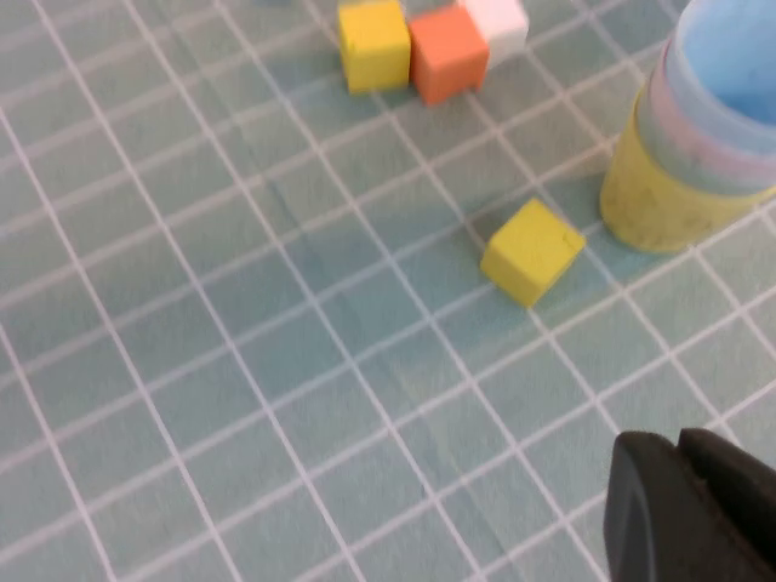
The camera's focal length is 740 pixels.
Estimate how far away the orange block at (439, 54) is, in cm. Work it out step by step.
Real size: about 4.1 cm
Edges: (412, 65), (483, 38)
Size in pixels = sqrt((483 - 412)^2 + (65 - 38)^2) = 76 px
Distance from the camera = focal length * real size / size in pixels = 740 * 4.1 / 76 = 39.9 cm
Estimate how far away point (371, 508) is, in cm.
34.7
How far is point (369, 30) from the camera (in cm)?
40.3
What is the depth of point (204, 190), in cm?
40.4
